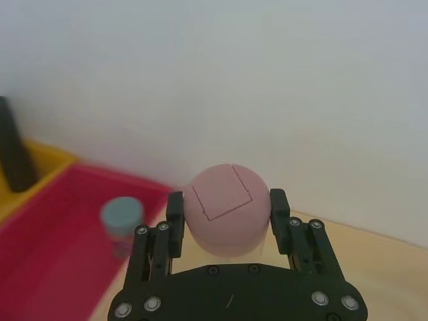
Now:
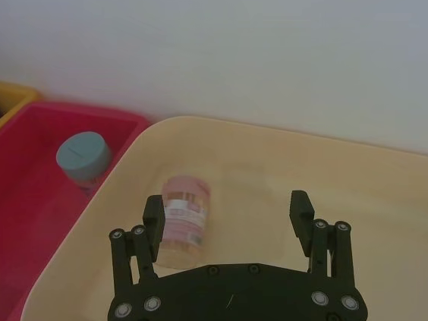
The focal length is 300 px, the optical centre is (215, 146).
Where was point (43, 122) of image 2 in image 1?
[78, 183]
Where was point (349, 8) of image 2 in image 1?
[335, 135]
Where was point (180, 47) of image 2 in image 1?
[211, 141]
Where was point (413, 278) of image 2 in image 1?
out of view
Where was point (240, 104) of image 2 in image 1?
hidden
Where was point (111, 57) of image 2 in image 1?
[152, 139]
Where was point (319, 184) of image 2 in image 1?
hidden
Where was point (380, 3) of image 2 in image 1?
[355, 135]
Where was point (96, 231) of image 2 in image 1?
hidden
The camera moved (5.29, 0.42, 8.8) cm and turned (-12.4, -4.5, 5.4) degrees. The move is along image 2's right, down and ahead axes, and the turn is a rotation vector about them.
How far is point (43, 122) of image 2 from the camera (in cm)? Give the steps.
In image 1: (78, 183)
Lens distortion: small
Without the rotation = (78, 183) rotated by (12.4, 4.5, -5.4) degrees = (107, 129)
Disparity in x = 107 - 43 = 64 px
Pixels from centre = 107 - 215 = -108 px
Depth = (focal length · move right - pixels from centre · move ahead) / disparity = (300 · 5.29 - (-108) · 8.8) / 64 = (1587 - (-950.4)) / 64 = 2537.4 / 64 = 39.6 cm
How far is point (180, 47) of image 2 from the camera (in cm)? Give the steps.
In image 1: (211, 141)
Lens distortion: small
Without the rotation = (211, 141) rotated by (12.4, 4.5, -5.4) degrees = (231, 74)
Disparity in x = 231 - 180 = 51 px
Pixels from centre = 231 - 215 = 16 px
Depth = (focal length · move right - pixels from centre · move ahead) / disparity = (300 · 5.29 - 16 · 8.8) / 51 = (1587 - 140.8) / 51 = 1446.2 / 51 = 28.4 cm
